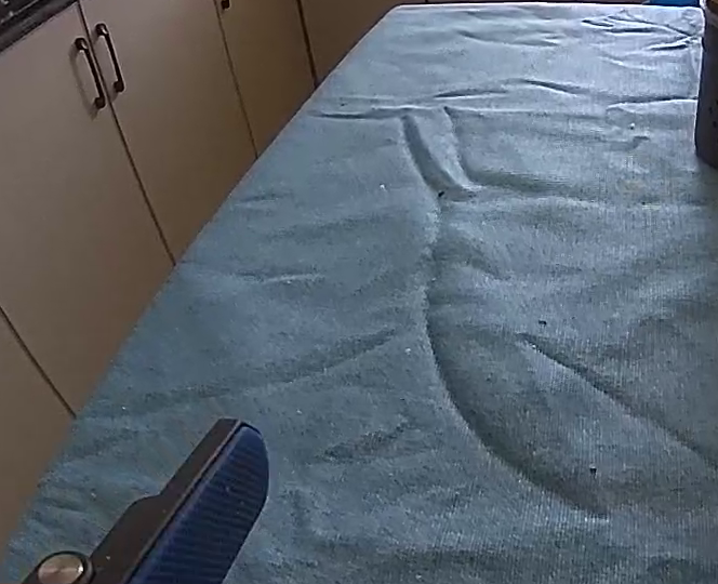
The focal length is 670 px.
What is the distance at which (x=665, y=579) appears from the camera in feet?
0.606

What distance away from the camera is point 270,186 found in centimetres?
41.0

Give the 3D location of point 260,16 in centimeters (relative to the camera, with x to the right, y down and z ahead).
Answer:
(-26.5, -63.9, 149.0)

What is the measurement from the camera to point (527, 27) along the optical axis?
53.3 cm

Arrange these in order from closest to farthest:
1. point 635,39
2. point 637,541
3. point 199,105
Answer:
point 637,541, point 635,39, point 199,105

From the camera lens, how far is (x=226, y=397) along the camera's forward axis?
0.287m

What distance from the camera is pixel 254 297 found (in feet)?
1.091

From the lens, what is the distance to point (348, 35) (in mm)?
1670

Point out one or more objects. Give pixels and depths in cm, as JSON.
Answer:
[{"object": "blue cloth", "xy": [556, 376], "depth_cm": 25.8}]

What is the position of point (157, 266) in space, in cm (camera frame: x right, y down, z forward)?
(-40.1, -4.2, 127.0)

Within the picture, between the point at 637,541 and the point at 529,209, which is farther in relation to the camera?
the point at 529,209

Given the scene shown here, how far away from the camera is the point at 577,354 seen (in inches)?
10.40

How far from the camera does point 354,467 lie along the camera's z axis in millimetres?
249

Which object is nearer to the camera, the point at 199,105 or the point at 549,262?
the point at 549,262

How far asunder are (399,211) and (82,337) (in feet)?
2.910

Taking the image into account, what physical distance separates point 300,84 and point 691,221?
5.073 feet

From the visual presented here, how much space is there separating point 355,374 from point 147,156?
41.11 inches
